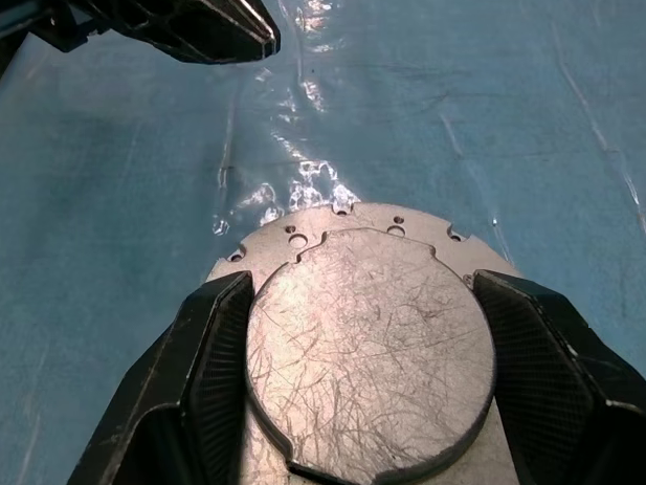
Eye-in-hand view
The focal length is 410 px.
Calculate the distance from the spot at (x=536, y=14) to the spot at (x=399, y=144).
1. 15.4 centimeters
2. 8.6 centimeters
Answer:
1. 15.4 centimeters
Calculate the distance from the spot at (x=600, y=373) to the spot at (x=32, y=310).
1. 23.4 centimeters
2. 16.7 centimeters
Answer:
2. 16.7 centimeters
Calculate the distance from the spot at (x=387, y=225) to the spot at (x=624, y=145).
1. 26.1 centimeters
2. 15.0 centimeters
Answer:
2. 15.0 centimeters
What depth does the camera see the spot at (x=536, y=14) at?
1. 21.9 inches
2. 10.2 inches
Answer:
2. 10.2 inches
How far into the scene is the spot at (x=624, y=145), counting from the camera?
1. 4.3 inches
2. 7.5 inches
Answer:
2. 7.5 inches
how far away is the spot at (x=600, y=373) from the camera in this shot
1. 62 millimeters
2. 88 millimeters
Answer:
1. 62 millimeters
